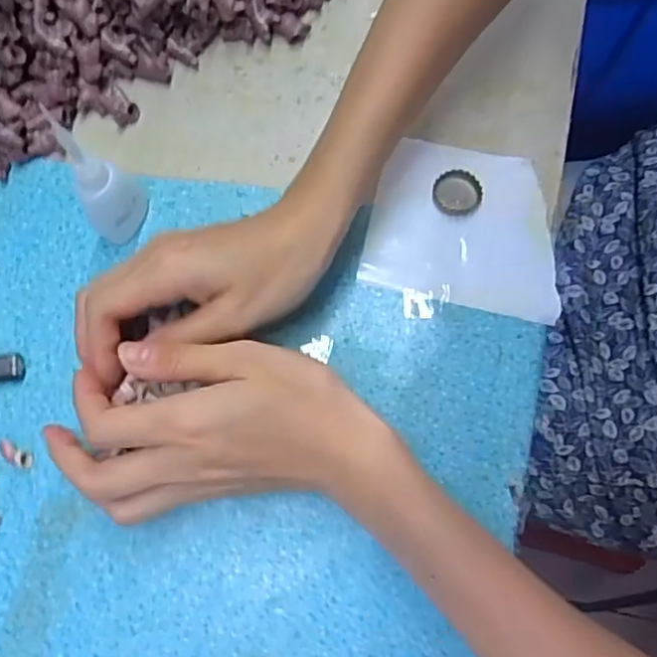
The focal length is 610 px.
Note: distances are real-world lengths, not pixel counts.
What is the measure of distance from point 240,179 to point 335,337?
117mm

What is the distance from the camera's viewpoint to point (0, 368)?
0.333 metres

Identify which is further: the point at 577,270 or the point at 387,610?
the point at 577,270

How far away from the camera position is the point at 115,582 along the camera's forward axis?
31.0 centimetres

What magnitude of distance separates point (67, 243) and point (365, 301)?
181 mm

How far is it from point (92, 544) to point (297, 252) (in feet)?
0.611

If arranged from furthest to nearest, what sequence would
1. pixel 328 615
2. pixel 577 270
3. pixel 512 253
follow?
1. pixel 577 270
2. pixel 512 253
3. pixel 328 615

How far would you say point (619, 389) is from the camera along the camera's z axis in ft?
1.578

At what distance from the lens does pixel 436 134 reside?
0.379 m

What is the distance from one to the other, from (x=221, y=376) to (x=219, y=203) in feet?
0.455

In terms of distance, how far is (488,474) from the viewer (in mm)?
322

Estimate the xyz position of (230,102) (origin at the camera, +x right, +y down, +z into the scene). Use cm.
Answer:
(-6.2, -14.2, 38.8)

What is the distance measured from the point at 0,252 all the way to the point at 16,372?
7.9cm

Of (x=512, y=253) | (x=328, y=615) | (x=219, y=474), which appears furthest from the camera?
(x=512, y=253)

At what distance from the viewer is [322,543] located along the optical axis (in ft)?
1.029

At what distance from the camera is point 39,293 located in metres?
0.355

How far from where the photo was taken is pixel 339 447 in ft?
0.877

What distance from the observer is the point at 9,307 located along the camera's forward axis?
13.89 inches

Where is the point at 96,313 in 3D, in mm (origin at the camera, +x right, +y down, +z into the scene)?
(-111, -7, 290)

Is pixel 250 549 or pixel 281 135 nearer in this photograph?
pixel 250 549

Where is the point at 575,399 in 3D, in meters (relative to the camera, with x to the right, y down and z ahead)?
(0.195, 0.056, 0.478)

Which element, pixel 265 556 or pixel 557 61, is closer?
pixel 265 556

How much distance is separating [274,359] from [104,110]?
22.0 centimetres
